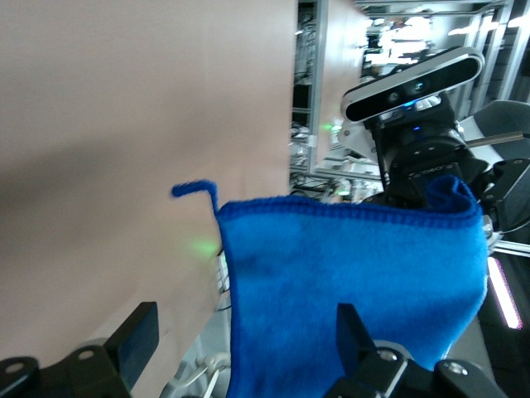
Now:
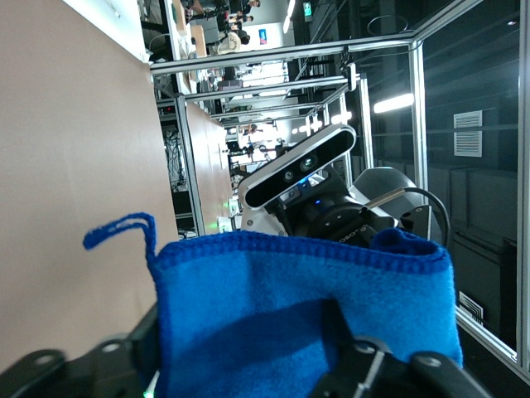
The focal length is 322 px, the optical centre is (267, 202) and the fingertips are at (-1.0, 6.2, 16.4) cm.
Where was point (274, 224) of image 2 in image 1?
[368, 140]
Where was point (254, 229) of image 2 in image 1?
[348, 141]
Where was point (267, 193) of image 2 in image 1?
[368, 110]
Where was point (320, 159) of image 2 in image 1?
[432, 85]
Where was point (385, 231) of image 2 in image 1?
[443, 180]
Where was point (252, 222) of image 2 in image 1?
[349, 133]
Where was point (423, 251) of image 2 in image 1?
[459, 208]
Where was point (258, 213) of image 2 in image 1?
[356, 126]
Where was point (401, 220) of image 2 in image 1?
[493, 168]
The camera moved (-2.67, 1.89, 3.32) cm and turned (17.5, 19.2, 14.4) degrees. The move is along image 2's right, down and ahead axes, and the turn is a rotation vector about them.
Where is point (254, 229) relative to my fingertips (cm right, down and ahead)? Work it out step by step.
Match in image 1: (348, 141)
Lens distortion: small
With the camera's turn undone = (348, 141) rotated by (-17.5, -19.2, -14.4) degrees = (234, 236)
Shift in x = 234 - 254 = -20 px
Pixels from centre = 234 - 267 = -33 px
Depth = (focal length × move right - pixels from centre × move ahead) / shift = (322 × (-2.67) - (-33) × 3.32) / (-20) = (-859.74 - (-109.56)) / (-20) = -750.18 / (-20) = 37.5 cm
Right of the camera = (x - centre x) × depth / focal length = (254 - 267) × 37.5 / 322 = -1.5 cm
Down from the camera = (y - centre y) × depth / focal length = (229 - 202) × 37.5 / 322 = 3.1 cm
Offset = (right, down, depth) - fingertips = (-1.5, 3.1, 37.5) - (-1.0, 6.2, 16.4) = (-0.5, -3.1, 21.1) cm
Between the fingers? no
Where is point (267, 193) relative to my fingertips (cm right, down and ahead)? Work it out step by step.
Match in image 1: (368, 110)
Lens distortion: small
With the camera's turn undone = (368, 110) rotated by (-17.5, -19.2, -14.4) degrees = (244, 205)
Shift in x = 244 - 267 = -23 px
Pixels from centre = 244 - 267 = -23 px
Depth = (focal length × move right - pixels from centre × move ahead) / shift = (322 × (-2.67) - (-23) × 3.32) / (-23) = (-859.74 - (-76.36)) / (-23) = -783.38 / (-23) = 34.1 cm
Right of the camera = (x - centre x) × depth / focal length = (267 - 267) × 34.1 / 322 = 0.0 cm
Down from the camera = (y - centre y) × depth / focal length = (193 - 202) × 34.1 / 322 = -1.0 cm
Offset = (right, down, depth) - fingertips = (0.0, -1.0, 34.1) - (-1.0, 6.2, 16.4) = (1.0, -7.2, 17.7) cm
Between the fingers? no
